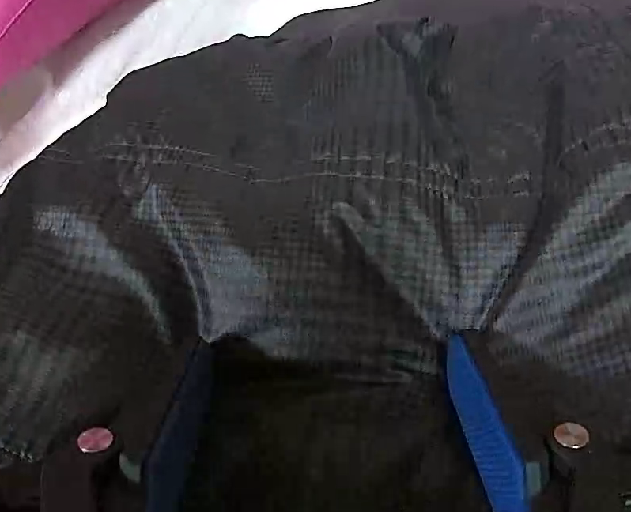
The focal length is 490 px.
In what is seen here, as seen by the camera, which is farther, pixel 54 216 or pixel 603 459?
pixel 54 216

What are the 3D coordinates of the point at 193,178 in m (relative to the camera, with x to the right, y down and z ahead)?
(-0.040, -0.025, 0.152)

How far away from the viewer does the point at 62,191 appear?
0.514 ft

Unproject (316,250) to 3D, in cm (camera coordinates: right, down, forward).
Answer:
(0.0, -0.2, 13.1)

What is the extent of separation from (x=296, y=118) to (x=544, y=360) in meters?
0.110

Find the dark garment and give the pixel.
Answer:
(481, 152)

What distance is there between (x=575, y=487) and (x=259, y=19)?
343mm

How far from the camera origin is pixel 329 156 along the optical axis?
14.7 centimetres

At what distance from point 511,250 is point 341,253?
45 mm

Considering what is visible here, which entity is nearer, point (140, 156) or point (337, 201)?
point (337, 201)

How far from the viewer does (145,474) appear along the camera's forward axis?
7.3cm

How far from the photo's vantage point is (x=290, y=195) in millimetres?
142

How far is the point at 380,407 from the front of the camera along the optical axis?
113 millimetres

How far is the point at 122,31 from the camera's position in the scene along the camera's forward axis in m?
0.334

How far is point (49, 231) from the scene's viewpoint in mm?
145

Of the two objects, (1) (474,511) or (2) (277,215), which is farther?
(2) (277,215)

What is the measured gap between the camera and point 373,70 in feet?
0.545

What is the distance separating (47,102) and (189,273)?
1.009ft
